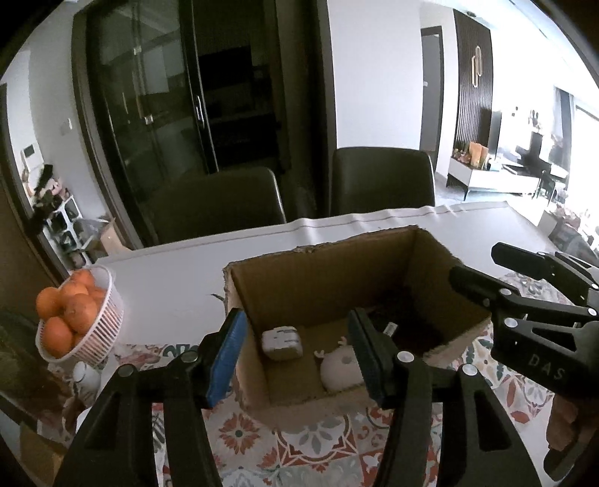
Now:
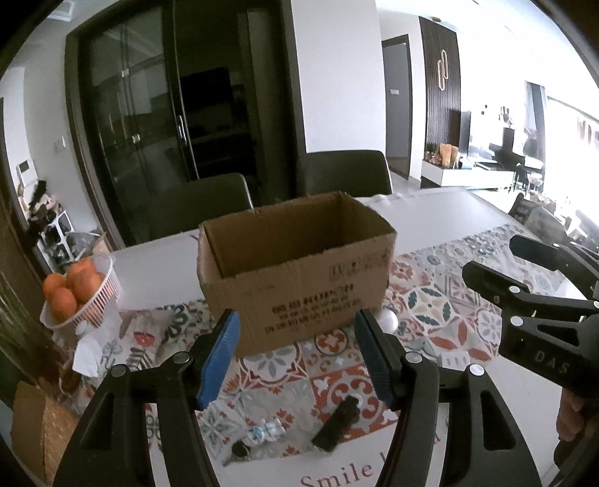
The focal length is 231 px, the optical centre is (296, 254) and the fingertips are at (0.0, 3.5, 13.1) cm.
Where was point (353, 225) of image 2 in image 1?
[423, 264]
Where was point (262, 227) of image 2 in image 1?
[313, 266]
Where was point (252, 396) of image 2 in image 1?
[292, 473]
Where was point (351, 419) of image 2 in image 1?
out of view
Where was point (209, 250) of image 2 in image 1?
[239, 298]
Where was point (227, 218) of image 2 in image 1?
[265, 259]
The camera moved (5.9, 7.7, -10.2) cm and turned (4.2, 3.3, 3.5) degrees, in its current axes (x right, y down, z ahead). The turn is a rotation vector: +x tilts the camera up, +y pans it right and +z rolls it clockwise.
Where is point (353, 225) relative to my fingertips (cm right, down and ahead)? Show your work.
Match in image 1: (423, 264)
Lens distortion: too large to triangulate
Depth ~ 36.1 cm
Right of the camera ~ 9.2 cm
Down from the camera ~ -4.7 cm
Offset = (right, down, depth) - fingertips = (9.2, -4.7, 36.1) - (0.0, 3.5, 13.1) = (9.2, -8.2, 23.0) cm
Is that point where the fingertips would close? no
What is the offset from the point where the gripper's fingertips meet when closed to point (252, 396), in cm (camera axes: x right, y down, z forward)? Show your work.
Match in image 1: (292, 473)
Lens distortion: too large to triangulate
Depth ~ 25.6 cm
Right of the camera ~ -5.9 cm
Down from the camera ~ 18.5 cm
Offset = (right, down, depth) - fingertips = (-5.9, 18.5, 25.6) - (0.0, 3.5, 13.1) = (-5.9, 15.0, 12.5) cm
Is that point where the fingertips would close? no
